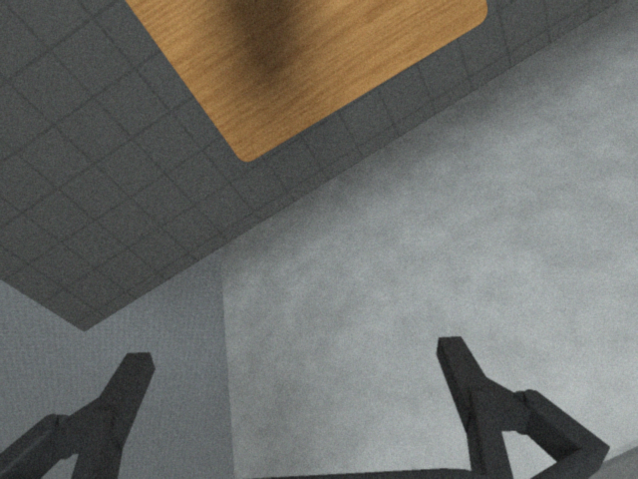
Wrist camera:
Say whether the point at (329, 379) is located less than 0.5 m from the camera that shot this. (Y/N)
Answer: N.
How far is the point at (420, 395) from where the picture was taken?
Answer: 0.522 m.
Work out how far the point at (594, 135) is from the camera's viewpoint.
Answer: 0.666 m.
